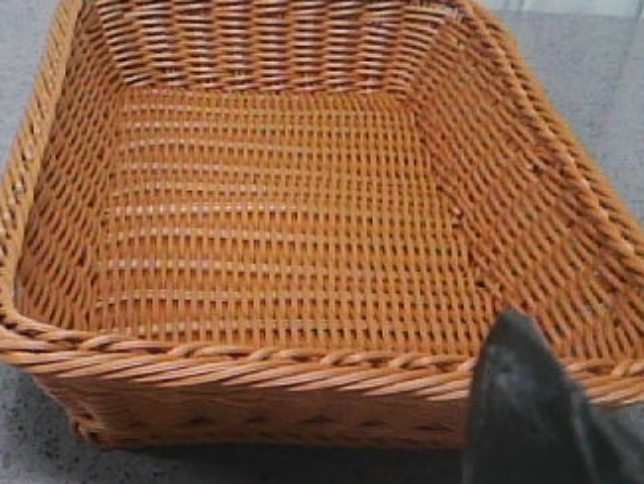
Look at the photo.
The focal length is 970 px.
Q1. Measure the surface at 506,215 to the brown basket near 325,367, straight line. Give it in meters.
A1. 0.178 m

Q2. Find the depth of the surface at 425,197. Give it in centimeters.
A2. 49.3 cm

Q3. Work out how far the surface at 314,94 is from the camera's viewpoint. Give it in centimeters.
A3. 57.7 cm

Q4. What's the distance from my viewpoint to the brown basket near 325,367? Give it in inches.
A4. 11.6 in

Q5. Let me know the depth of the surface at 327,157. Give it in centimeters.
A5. 51.7 cm

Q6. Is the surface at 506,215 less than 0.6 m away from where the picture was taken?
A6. yes

